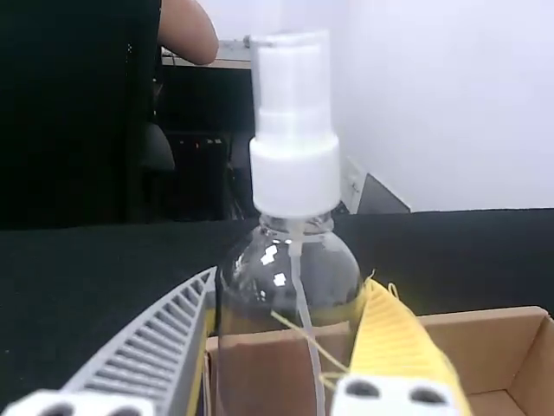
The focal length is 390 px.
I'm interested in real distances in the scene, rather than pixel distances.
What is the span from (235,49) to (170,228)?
5.403 feet

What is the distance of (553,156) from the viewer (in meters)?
0.77

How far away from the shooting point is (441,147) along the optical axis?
3.581ft

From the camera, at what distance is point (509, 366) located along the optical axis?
7.74 inches

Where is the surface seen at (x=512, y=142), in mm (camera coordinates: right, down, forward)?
(533, -131, 864)

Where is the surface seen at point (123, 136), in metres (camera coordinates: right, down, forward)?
(-0.236, -0.108, 0.645)

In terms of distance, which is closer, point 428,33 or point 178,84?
point 428,33

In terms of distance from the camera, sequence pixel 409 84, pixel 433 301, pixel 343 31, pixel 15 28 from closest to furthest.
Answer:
pixel 433 301, pixel 15 28, pixel 409 84, pixel 343 31

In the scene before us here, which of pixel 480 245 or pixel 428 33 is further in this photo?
pixel 428 33

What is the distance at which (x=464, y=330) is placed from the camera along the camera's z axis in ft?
0.60

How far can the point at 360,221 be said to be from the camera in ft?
1.15

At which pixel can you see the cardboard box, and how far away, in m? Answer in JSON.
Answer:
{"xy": [485, 347], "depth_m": 0.189}

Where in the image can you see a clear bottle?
(290, 277)

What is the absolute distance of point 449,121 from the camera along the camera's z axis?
1049 mm

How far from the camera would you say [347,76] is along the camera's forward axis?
1601mm

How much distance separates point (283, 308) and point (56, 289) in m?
0.20

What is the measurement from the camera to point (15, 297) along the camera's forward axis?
0.24 m

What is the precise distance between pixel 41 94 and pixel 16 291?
0.37 m

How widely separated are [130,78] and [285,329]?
0.57 m
